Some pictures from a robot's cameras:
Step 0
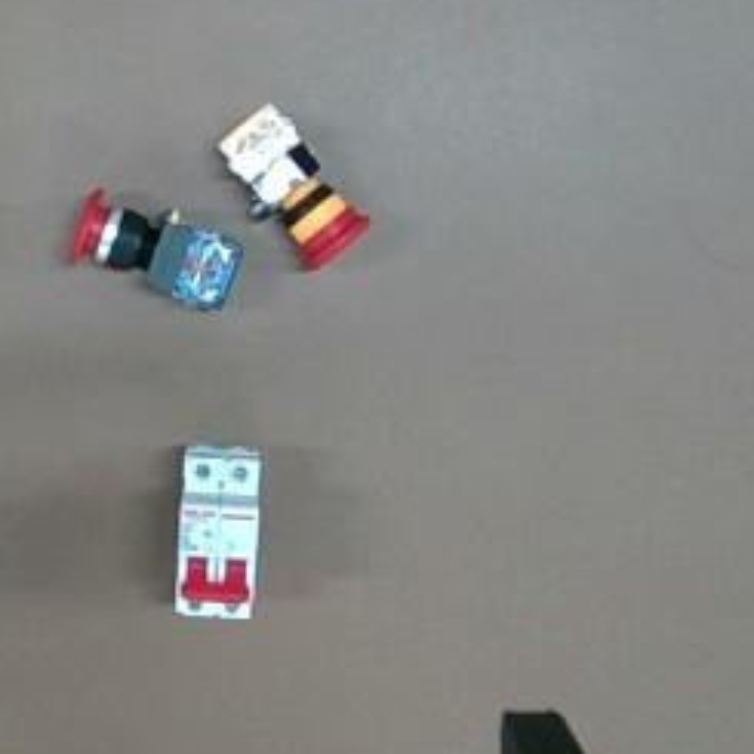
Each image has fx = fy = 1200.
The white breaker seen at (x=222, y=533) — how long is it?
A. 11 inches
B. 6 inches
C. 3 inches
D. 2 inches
C
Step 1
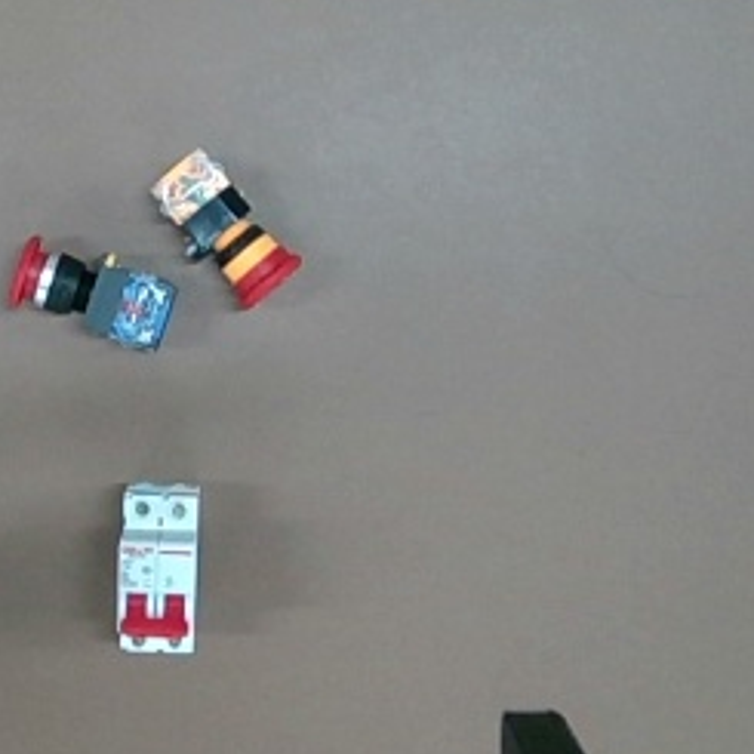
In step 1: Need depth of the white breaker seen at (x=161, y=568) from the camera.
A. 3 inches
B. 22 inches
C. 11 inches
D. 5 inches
B
